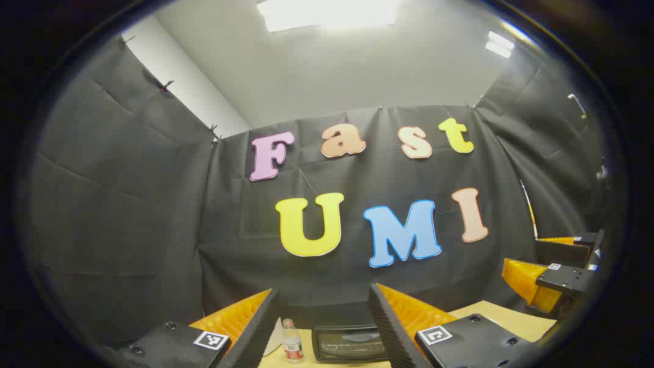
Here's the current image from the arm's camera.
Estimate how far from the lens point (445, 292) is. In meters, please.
0.663 m

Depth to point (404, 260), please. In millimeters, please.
786 mm

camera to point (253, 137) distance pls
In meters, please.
1.314 m

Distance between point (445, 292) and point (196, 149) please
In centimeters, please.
179.3 cm

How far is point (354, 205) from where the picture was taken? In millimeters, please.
947 mm

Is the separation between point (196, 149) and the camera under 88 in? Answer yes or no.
yes

